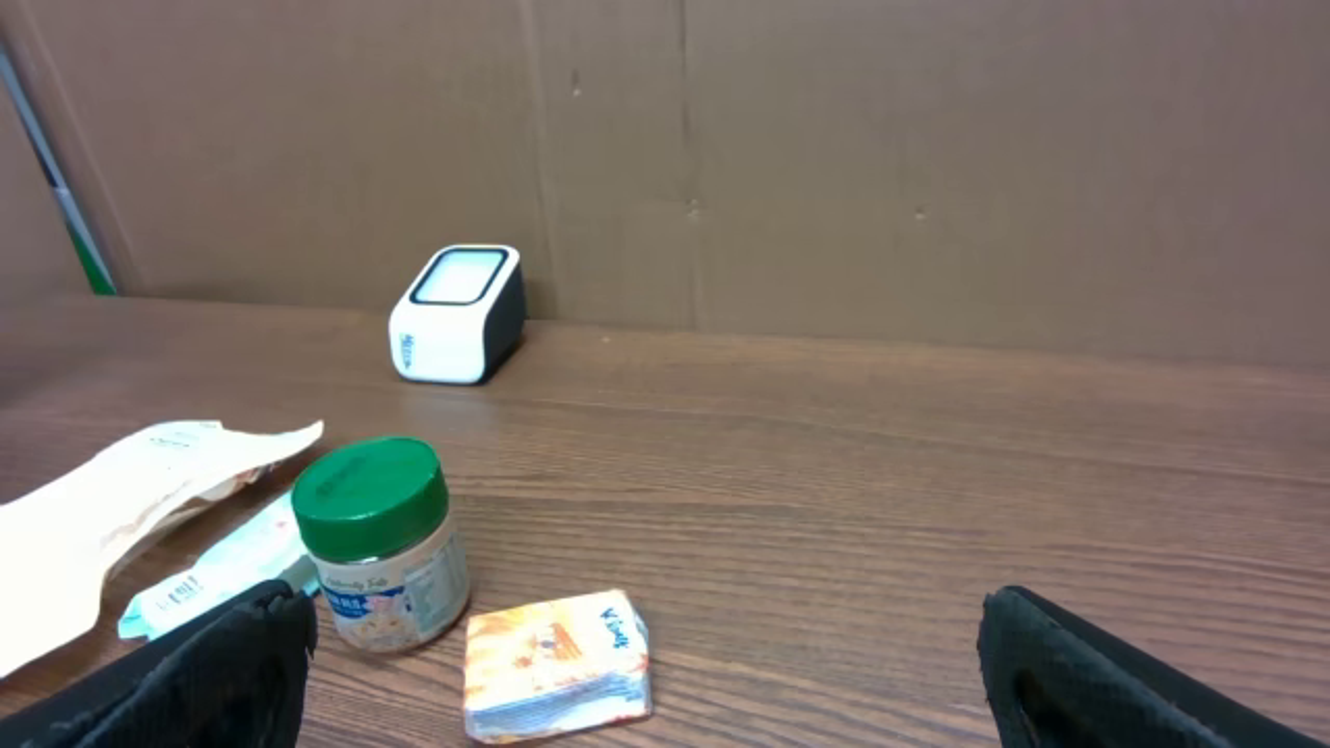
[request] Which fits the blank to make this true, closer to or farther from: 'the white barcode scanner is ___ the camera than the jar'?
[reply] farther from
[request] Suppose a depth sensor's output is colored so far things are bright and near things are dark. Which of the pale green packet @ column 260, row 553 or the white barcode scanner shows up darker?
[reply] the pale green packet
[request] Someone facing the camera is told to glance toward the jar. With 12 o'clock straight ahead, should they glance nearer 3 o'clock or 9 o'clock?
[reply] 3 o'clock
[request] Which has less clearance from the photo's bottom edge, the jar or the white barcode scanner?
[reply] the jar
[request] If I poke the right side of the white barcode scanner, as seen in the image, does it move closer to the pale green packet @ column 260, row 553?
[reply] yes
[request] With left and right reversed by mistake, which of the pale green packet @ column 260, row 553 or the white barcode scanner would be picked as 'the one on the left'?
[reply] the white barcode scanner
